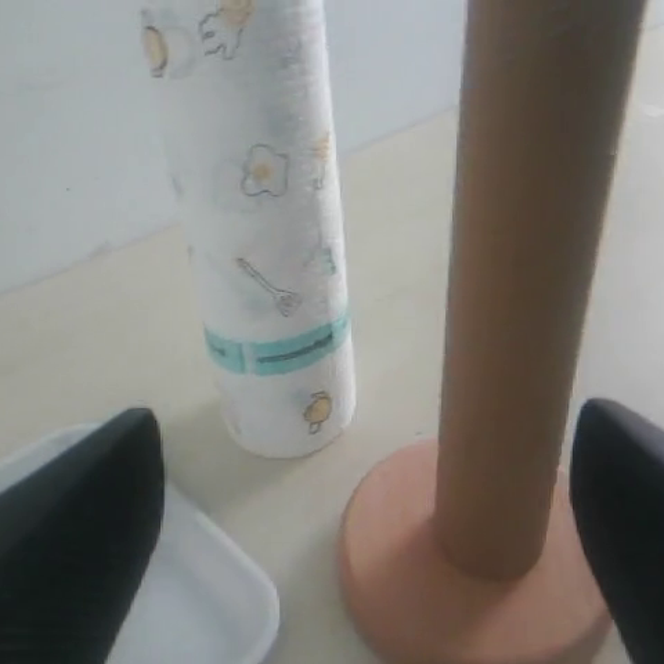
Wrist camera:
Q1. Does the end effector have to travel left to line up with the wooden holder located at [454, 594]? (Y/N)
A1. N

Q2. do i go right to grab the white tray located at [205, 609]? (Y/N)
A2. N

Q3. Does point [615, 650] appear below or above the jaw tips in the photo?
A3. In the photo, point [615, 650] is below the jaw tips.

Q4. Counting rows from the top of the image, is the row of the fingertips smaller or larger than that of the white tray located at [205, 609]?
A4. The row number is smaller for the fingertips.

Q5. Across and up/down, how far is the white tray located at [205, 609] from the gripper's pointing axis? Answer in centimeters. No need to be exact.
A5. The gripper should go 8 centimeters left and 17 centimeters down.

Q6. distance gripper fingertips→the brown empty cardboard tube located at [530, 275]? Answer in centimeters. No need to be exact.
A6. That's about 12 centimeters.

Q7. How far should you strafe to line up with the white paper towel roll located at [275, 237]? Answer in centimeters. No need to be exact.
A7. My estimate is 4 centimeters left.

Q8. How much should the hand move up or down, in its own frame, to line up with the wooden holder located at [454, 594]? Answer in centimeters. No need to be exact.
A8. It's 15 centimeters down in the gripper's frame.

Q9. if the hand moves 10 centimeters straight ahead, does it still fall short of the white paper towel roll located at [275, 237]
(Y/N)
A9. Y

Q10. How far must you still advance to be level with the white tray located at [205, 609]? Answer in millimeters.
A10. About 141 millimeters.

